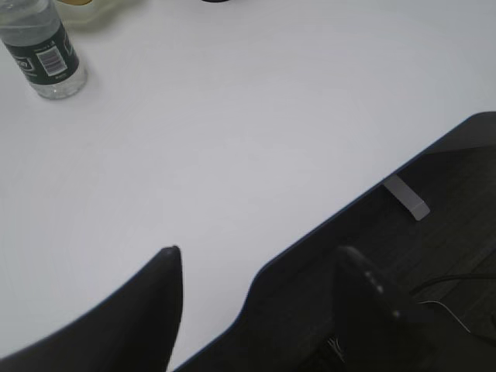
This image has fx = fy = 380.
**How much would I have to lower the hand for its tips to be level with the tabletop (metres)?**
The tips are 0.207 m up.

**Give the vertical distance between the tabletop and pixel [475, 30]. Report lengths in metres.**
Its height is 0.000 m.

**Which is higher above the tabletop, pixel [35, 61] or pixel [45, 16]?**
It's pixel [45, 16].

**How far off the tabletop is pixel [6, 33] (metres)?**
It's 0.092 m up.

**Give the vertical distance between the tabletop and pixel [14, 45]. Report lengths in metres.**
It's 0.081 m up.

